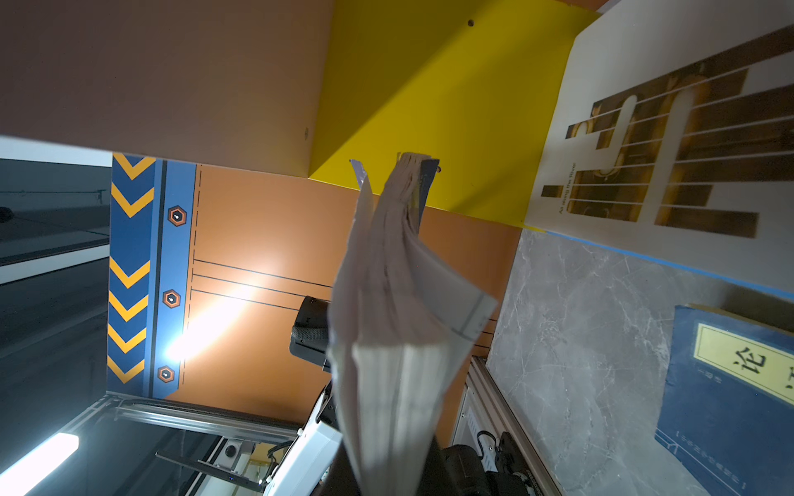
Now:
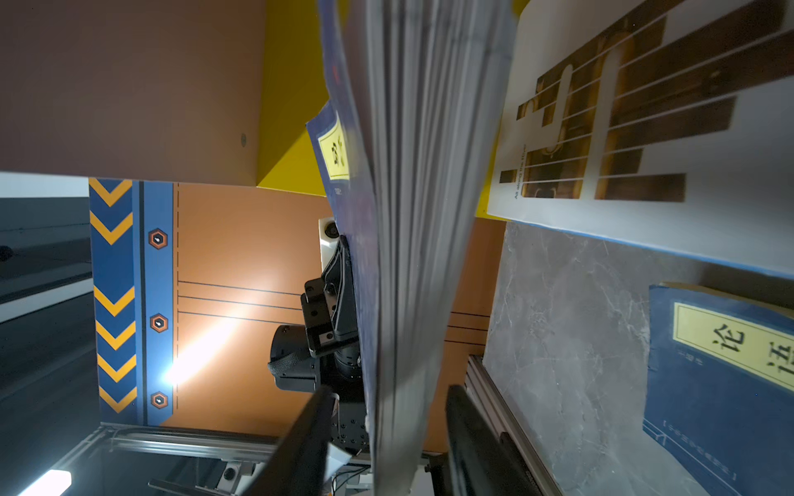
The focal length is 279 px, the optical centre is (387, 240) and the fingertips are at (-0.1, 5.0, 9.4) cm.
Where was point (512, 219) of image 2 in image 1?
[549, 230]
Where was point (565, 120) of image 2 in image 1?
[624, 147]
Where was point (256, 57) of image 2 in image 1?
[321, 56]
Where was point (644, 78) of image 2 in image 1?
[719, 122]
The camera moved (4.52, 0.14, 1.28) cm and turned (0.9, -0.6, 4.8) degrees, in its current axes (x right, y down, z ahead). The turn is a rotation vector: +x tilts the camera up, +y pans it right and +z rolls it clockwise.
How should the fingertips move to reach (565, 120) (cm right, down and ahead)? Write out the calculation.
In image 1: (624, 147)
Lens distortion: small
With the camera's turn undone = (624, 147) rotated by (-0.9, 0.6, -4.8) degrees = (619, 131)
Disparity in x = 619 - 565 = 54 px
Pixels from centre = 619 - 387 = 232 px
Depth = (focal length * move right - pixels from centre * move ahead) / disparity = (279 * 4.52 - 232 * 1.28) / 54 = (1261.08 - 296.96) / 54 = 964.12 / 54 = 17.9 cm
Right of the camera: about 11.5 cm
Down from the camera: about -7.2 cm
Offset = (right, down, depth) - fingertips = (11.5, -7.2, 17.9) - (-0.1, 5.0, 9.4) = (11.6, -12.2, 8.5) cm
Between the fingers? no
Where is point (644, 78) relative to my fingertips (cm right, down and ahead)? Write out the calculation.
In image 1: (719, 122)
Lens distortion: small
With the camera's turn undone = (719, 122) rotated by (-0.9, 0.6, -4.8) degrees = (713, 98)
Disparity in x = 713 - 644 = 69 px
Pixels from centre = 713 - 387 = 326 px
Depth = (focal length * move right - pixels from centre * move ahead) / disparity = (279 * 4.52 - 326 * 1.28) / 69 = (1261.08 - 417.28) / 69 = 843.8 / 69 = 12.2 cm
Right of the camera: about 11.3 cm
Down from the camera: about -6.6 cm
Offset = (right, down, depth) - fingertips = (11.3, -6.6, 12.2) - (-0.1, 5.0, 9.4) = (11.4, -11.6, 2.8) cm
Between the fingers? no
